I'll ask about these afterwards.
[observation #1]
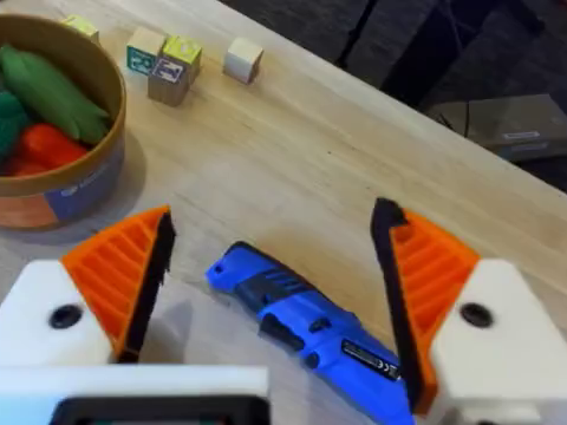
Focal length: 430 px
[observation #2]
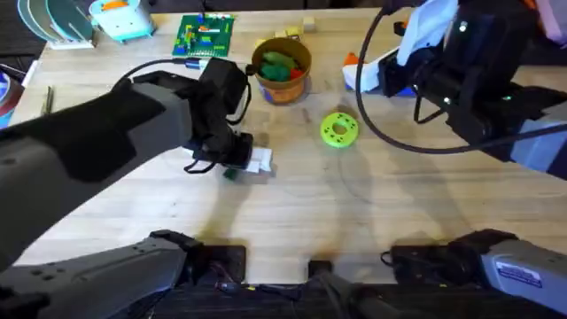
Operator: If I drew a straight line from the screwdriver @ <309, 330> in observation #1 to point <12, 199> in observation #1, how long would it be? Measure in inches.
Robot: 8.6 inches.
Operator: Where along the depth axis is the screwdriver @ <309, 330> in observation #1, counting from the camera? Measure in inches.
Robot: 12.5 inches.
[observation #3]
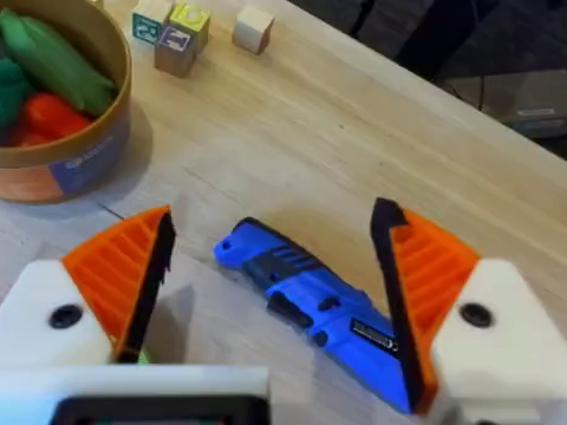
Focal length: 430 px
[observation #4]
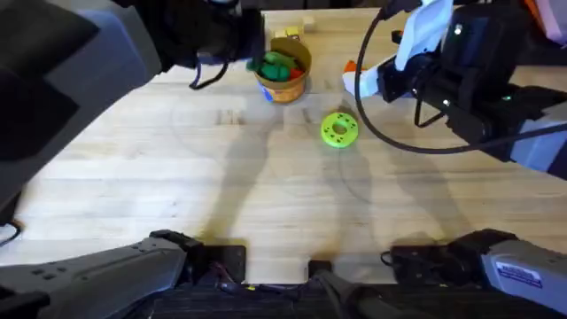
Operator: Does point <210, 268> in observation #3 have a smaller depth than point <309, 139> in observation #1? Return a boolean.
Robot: True
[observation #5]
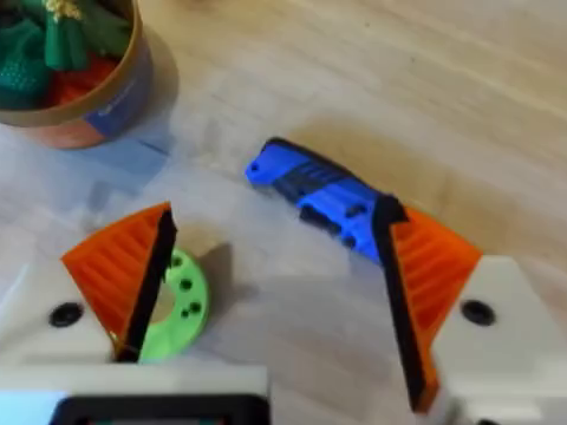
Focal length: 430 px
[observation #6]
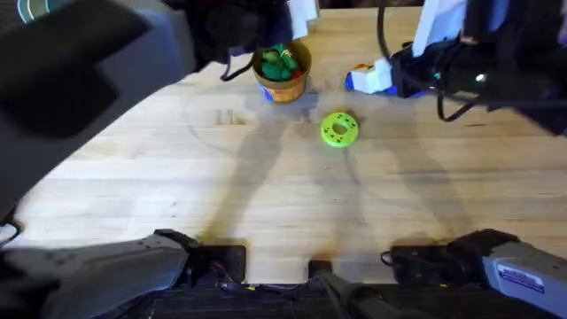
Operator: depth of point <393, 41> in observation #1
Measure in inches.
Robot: 77.8 inches.
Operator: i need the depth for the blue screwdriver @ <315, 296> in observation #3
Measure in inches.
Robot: 12.3 inches.
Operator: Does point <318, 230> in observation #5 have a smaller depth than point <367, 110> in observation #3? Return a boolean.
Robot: True
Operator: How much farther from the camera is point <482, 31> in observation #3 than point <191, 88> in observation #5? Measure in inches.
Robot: 62.1 inches.
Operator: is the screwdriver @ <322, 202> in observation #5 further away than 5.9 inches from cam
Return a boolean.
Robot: True
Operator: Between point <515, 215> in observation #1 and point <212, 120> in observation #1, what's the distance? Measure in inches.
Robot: 13.8 inches.
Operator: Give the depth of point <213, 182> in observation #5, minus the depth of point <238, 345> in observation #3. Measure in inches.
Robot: 2.2 inches.
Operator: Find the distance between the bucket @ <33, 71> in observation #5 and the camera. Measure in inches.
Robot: 11.2 inches.
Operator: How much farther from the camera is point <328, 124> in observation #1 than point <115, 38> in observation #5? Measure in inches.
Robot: 6.2 inches.
